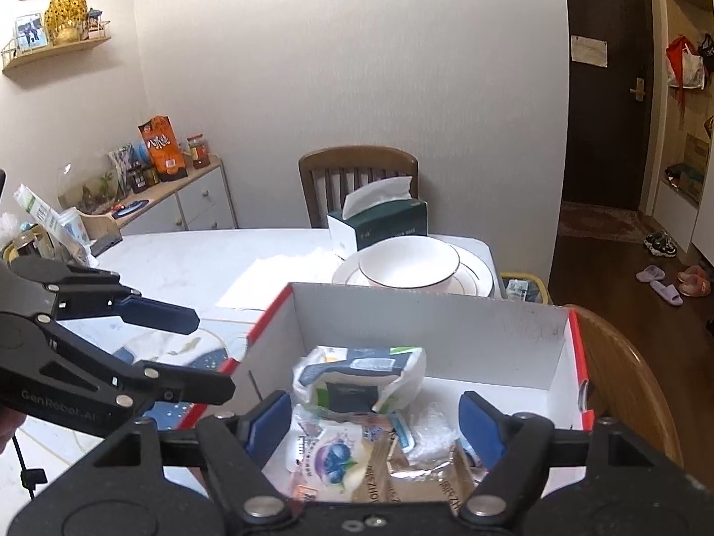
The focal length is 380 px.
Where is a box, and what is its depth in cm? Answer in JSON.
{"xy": [383, 220], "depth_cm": 58.1}
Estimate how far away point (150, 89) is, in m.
1.207
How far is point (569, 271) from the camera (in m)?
1.923
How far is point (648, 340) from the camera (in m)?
1.423
